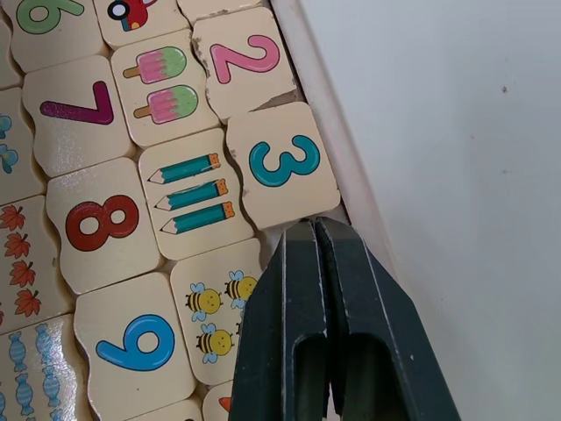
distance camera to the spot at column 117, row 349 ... 0.093 m
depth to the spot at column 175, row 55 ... 0.109 m
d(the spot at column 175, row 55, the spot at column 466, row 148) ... 0.098 m
